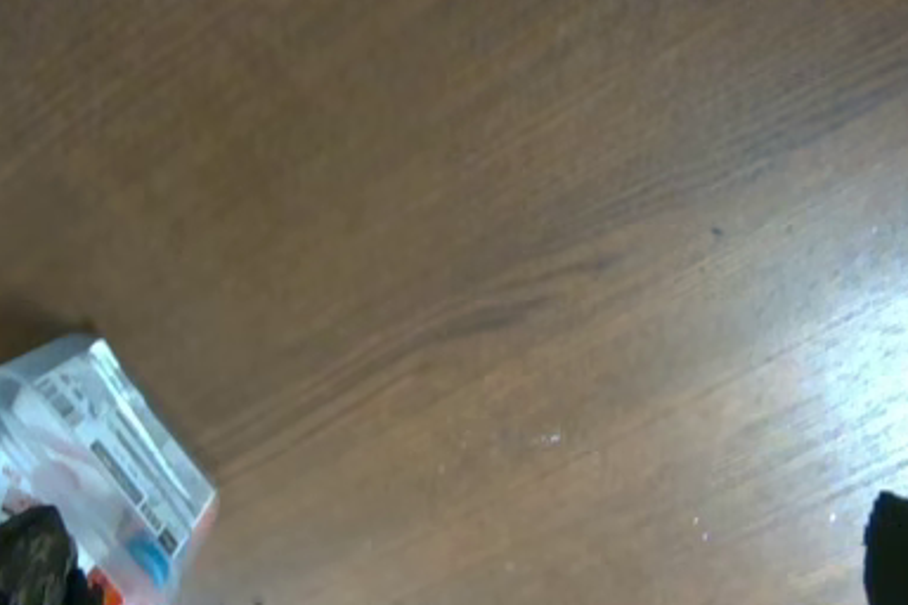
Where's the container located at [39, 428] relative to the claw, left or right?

Left

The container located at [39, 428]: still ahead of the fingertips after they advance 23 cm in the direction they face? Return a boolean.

False

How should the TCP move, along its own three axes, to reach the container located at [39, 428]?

Left: 14.6 cm, down: 9.6 cm, forward: 15.4 cm

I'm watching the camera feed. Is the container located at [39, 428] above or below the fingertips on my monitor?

Above

